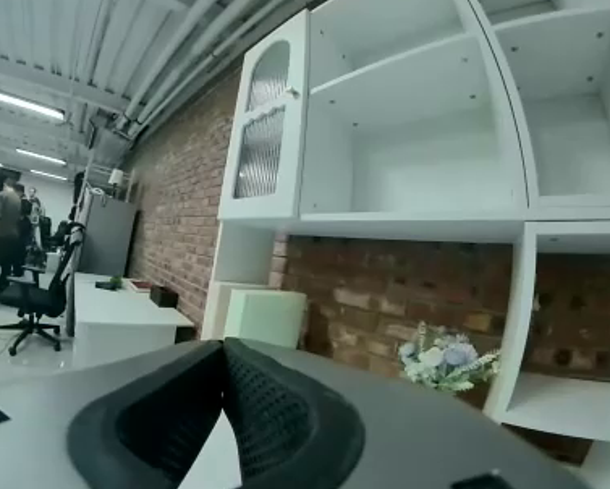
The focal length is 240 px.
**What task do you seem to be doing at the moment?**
Possibly reaching toward the white shelving unit

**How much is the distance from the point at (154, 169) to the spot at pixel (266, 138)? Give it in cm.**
approximately 211.4cm

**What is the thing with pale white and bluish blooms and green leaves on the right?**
It is a bunch of flowers.

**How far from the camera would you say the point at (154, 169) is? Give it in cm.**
approximately 210.9cm

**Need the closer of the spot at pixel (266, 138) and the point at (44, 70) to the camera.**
the spot at pixel (266, 138)

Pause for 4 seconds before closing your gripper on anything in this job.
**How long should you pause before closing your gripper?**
4 seconds

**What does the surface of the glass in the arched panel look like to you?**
The glass has a rippled, ribbed texture.

